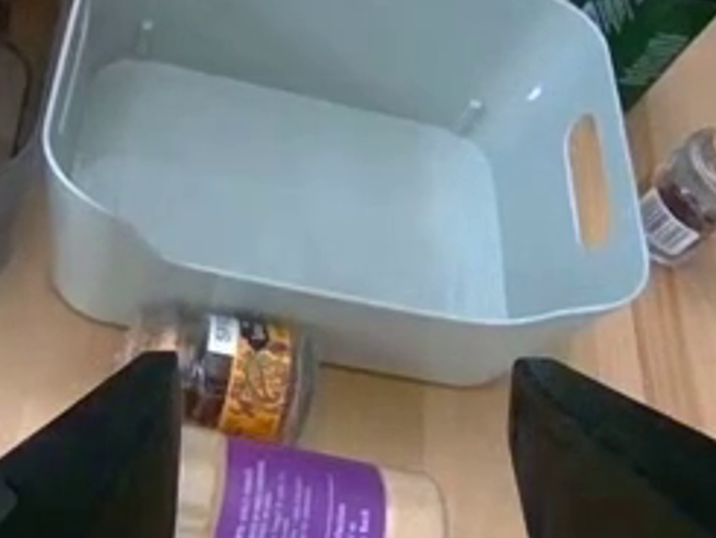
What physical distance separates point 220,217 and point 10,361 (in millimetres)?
97

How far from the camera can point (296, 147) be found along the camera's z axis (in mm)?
388

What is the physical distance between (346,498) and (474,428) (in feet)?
0.306

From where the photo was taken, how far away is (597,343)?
0.394m

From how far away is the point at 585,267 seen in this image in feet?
1.101

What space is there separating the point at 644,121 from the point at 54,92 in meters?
0.315

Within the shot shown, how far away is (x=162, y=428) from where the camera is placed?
0.293 ft

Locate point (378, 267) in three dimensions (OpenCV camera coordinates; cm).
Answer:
(0.7, -0.1, 37.3)

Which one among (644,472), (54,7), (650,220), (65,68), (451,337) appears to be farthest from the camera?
(650,220)

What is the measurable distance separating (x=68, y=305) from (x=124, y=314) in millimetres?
26

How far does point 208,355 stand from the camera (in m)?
0.287

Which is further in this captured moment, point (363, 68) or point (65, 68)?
point (363, 68)

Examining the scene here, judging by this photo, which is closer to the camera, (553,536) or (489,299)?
(553,536)

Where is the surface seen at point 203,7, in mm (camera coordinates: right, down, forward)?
(-61, -101, 360)

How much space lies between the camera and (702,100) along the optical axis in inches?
19.76

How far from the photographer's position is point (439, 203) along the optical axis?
0.400m

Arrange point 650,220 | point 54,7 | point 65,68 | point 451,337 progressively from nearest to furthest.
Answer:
point 65,68 < point 451,337 < point 54,7 < point 650,220

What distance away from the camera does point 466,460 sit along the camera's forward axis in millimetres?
346

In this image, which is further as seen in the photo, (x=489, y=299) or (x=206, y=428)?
(x=489, y=299)

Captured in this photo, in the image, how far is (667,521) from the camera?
76mm

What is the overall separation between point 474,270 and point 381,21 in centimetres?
10.5

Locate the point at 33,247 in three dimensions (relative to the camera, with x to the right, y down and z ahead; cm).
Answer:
(-11.6, -0.8, 32.6)

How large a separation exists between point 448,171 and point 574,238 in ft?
0.266
